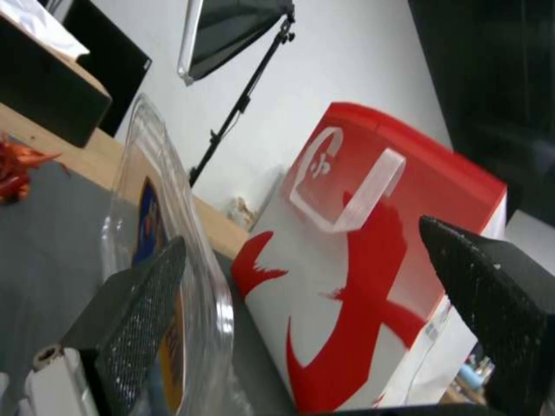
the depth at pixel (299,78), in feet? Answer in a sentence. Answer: It's 9.7 ft away.
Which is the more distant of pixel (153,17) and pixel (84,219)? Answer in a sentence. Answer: That would be pixel (153,17).
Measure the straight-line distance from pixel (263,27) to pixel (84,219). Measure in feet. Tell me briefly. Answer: About 2.9 ft.
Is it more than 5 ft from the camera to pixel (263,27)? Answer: no
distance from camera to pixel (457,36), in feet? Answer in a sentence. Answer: That's 11.0 ft.
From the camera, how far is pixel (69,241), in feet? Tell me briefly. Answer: Around 0.9 ft.
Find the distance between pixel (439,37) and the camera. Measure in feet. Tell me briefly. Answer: Depth: 11.0 ft.
